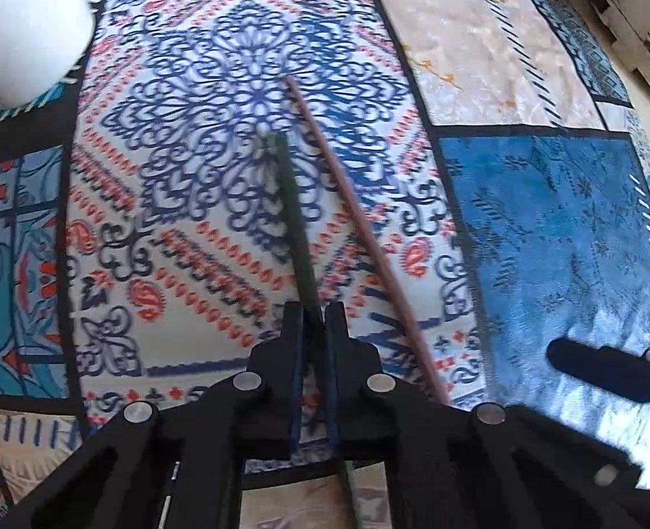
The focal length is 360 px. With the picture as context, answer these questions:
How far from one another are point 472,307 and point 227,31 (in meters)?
0.178

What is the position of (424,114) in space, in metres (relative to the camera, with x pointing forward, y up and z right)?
(0.158, 0.073, 0.049)

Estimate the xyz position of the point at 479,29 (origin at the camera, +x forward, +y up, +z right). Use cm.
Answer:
(18.1, 15.3, 10.6)

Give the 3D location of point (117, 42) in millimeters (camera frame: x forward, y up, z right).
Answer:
(137, 115, -112)

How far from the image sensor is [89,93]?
0.424ft

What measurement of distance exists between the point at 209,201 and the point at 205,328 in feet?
0.161

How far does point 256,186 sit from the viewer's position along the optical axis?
0.137m

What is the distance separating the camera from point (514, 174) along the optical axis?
0.529ft

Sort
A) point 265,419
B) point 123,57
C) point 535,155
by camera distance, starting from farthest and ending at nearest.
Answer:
1. point 535,155
2. point 123,57
3. point 265,419

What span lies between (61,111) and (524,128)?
0.818ft

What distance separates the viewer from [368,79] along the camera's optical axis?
15.6 cm

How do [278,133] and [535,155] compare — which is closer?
[278,133]

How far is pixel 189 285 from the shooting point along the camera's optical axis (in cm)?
12.6

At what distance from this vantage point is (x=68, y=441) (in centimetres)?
10.4

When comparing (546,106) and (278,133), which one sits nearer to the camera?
(278,133)

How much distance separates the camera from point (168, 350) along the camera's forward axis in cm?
12.0

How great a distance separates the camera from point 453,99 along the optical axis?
6.41 inches

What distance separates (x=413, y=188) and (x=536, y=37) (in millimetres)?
191

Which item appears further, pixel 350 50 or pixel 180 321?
pixel 350 50

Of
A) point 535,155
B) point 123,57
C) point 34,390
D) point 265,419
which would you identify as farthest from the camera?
point 535,155

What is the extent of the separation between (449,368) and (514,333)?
0.038 metres

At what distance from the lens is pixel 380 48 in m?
0.161

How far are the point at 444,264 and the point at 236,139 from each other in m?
0.103
